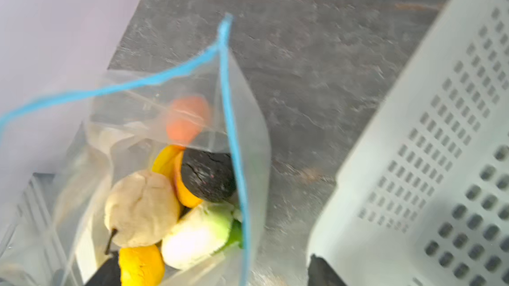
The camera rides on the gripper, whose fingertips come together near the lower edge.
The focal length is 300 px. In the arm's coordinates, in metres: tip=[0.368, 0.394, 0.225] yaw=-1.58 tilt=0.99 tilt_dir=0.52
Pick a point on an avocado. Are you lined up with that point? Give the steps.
Avocado: at (207, 175)
Going straight down, the gripper lands at: (321, 248)
Gap right in the picture ≈ -0.100 m
Gap up in the picture ≈ 0.049 m
Picture right, in the arm's axes = (cos(yaw), sin(yaw)) = (cos(-1.58), sin(-1.58)) = (-0.009, -1.000)
Picture up, in the arm's axes = (-sin(yaw), cos(yaw)) = (1.000, -0.009)
Move = gap right · picture right + gap up · picture up = -0.100 · (-0.009, -1.000) + 0.049 · (1.000, -0.009) = (0.050, 0.100) m
Goal = tip + move = (0.368, 0.394) + (0.050, 0.100) = (0.418, 0.494) m
Distance to move = √(0.050² + 0.100²) = 0.112 m
Lined up (within 0.02 m)? 0.112 ≥ 0.02, so no
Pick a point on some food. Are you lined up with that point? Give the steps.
Food: at (142, 212)
Going straight down, the gripper lands at: (321, 248)
Gap right in the picture ≈ -0.164 m
Gap up in the picture ≈ 0.020 m
Picture right, in the arm's axes = (cos(yaw), sin(yaw)) = (cos(-1.58), sin(-1.58)) = (-0.009, -1.000)
Picture up, in the arm's axes = (-sin(yaw), cos(yaw)) = (1.000, -0.009)
Move = gap right · picture right + gap up · picture up = -0.164 · (-0.009, -1.000) + 0.020 · (1.000, -0.009) = (0.021, 0.164) m
Goal = tip + move = (0.368, 0.394) + (0.021, 0.164) = (0.389, 0.558) m
Distance to move = √(0.021² + 0.164²) = 0.165 m
Lined up (within 0.02 m)? 0.165 ≥ 0.02, so no
